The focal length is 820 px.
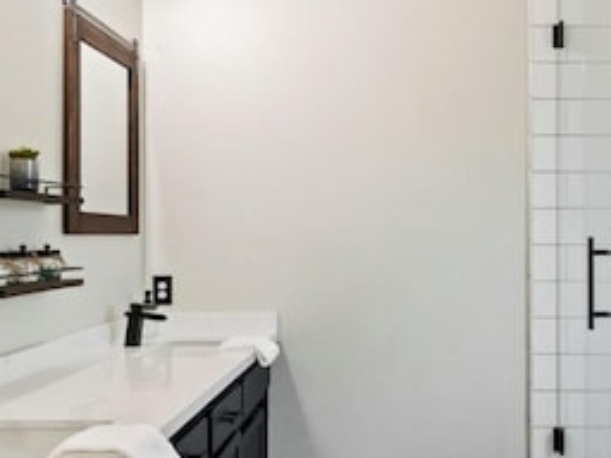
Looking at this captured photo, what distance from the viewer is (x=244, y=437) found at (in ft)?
9.34

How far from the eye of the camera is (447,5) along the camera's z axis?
11.4 ft

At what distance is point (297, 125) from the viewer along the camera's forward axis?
3.52m

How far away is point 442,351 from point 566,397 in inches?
21.7

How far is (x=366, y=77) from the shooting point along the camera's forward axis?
11.4ft

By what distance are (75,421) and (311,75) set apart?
2.07m

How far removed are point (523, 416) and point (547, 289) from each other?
1.81 ft

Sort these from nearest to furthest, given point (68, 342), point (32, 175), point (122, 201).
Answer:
point (32, 175), point (68, 342), point (122, 201)

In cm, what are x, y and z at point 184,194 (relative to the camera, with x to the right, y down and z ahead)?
(-50, -15, 356)

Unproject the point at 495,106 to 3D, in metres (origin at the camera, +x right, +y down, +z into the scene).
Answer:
(0.81, -0.52, 3.44)

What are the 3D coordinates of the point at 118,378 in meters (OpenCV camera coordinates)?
(-0.51, 0.42, 2.35)

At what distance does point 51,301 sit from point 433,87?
1767 millimetres

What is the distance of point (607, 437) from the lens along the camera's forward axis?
2.71m

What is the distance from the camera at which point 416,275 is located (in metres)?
3.48

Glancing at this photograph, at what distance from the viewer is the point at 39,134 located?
255cm

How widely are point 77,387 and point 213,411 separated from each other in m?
0.36

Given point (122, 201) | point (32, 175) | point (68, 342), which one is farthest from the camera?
point (122, 201)

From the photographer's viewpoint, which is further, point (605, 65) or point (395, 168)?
point (395, 168)

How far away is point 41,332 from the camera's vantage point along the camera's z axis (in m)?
2.56

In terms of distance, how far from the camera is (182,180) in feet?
11.7

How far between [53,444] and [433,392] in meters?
2.01

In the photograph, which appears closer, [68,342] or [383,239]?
[68,342]
